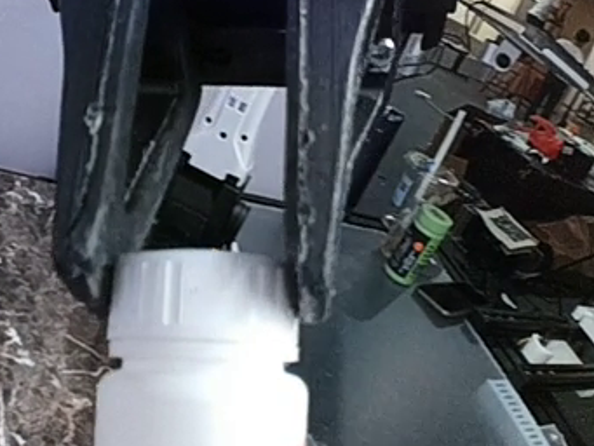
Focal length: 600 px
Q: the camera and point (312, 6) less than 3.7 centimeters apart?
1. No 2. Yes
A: 1. No
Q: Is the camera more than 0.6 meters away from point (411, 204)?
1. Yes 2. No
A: 1. Yes
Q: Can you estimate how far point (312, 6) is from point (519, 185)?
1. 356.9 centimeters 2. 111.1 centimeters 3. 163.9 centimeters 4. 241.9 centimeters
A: 1. 356.9 centimeters
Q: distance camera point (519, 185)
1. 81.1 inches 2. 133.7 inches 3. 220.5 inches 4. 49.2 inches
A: 2. 133.7 inches
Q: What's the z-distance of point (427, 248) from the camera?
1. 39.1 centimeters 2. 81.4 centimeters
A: 2. 81.4 centimeters
